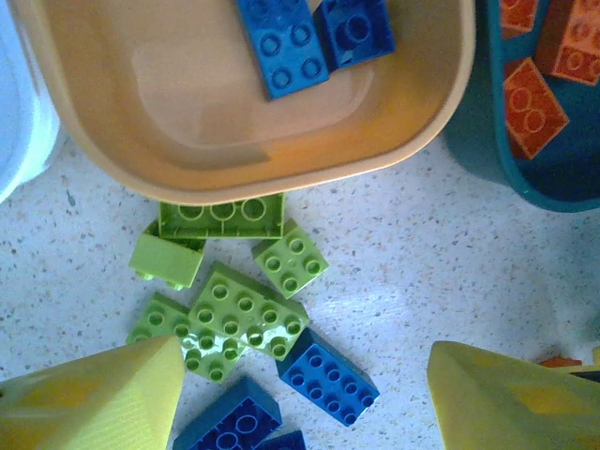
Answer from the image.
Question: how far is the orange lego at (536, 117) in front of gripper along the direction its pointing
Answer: roughly 15.0cm

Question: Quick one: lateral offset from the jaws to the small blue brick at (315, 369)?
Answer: right 0.7cm

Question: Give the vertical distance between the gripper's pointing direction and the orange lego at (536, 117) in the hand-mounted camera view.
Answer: up 3.3cm

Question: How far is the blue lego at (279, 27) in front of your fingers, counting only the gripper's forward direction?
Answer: roughly 12.8cm

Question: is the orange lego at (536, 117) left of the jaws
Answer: no

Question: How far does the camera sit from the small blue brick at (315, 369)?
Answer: roughly 22.4cm

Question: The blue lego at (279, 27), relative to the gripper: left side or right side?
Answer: left

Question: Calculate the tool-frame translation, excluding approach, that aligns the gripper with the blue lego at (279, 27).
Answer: left 1.3cm, up 7.8cm

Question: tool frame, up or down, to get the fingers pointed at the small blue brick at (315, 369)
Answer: down

